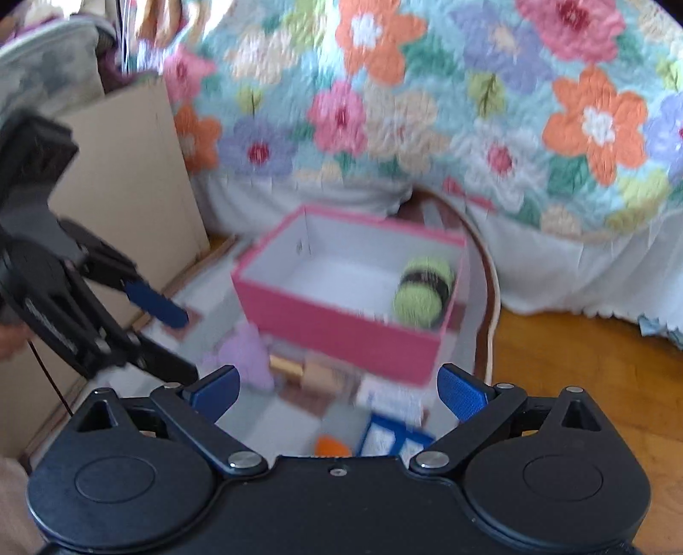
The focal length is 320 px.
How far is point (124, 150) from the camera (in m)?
0.39
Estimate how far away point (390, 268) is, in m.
0.53
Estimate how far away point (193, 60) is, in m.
0.46
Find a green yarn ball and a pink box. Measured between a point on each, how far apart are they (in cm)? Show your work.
Green yarn ball: at (418, 307), depth ≈ 40.1 cm
Pink box: at (319, 284), depth ≈ 53.0 cm
Difference in the image plane ≈ 13.8 cm
Depth difference = 53.0 − 40.1 = 12.9 cm
Distance = √(difference in the image plane² + depth difference²) = √(13.8² + 12.9²) = 18.9 cm
